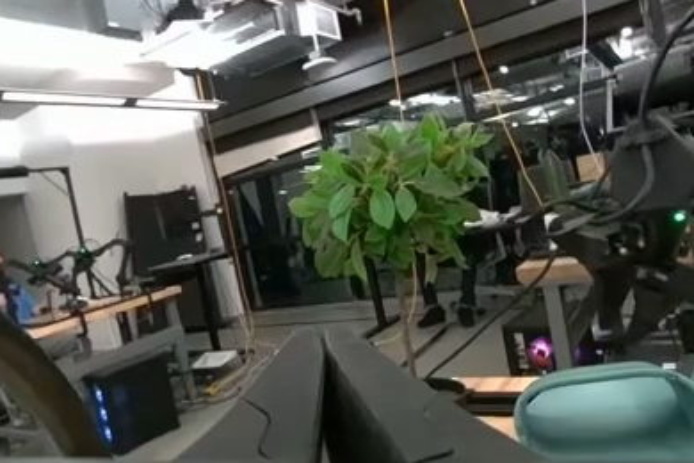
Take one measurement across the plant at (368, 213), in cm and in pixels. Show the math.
Real size ~ 19.5 cm
Edges: (310, 186), (464, 258)
Size in the image = sqrt((464 - 310)**2 + (258 - 186)**2) = 170 px
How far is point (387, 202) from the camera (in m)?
0.574
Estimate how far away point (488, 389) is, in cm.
90.8
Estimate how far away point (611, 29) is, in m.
4.160
